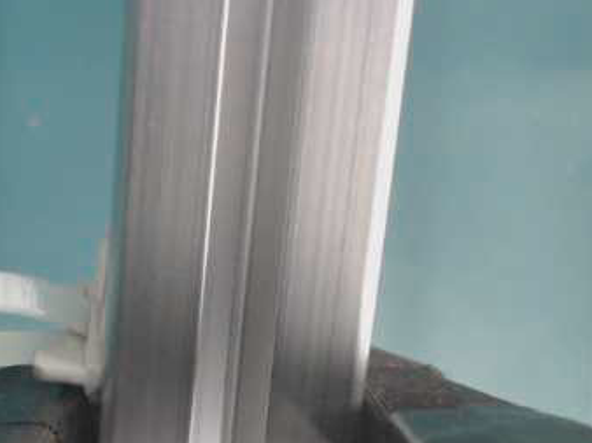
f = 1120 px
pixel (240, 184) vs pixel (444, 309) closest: pixel (240, 184)
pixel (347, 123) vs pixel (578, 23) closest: pixel (347, 123)
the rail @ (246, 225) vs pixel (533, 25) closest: rail @ (246, 225)
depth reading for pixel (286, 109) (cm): 11
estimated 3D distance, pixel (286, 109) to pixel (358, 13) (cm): 1
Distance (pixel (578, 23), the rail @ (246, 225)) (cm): 38
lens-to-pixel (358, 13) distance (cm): 11
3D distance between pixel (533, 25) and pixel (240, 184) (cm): 38
